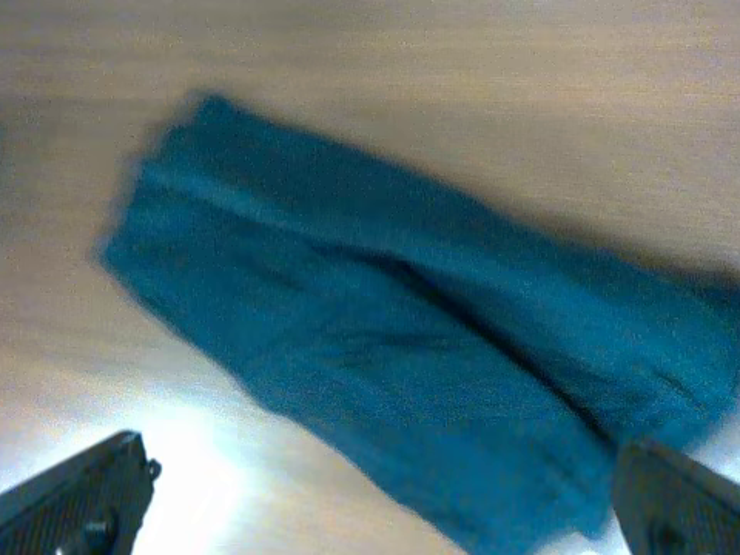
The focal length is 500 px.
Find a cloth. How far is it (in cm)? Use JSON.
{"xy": [463, 344], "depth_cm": 36.8}
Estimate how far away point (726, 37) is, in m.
0.35
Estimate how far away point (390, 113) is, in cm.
42.1
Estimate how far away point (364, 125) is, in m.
0.43
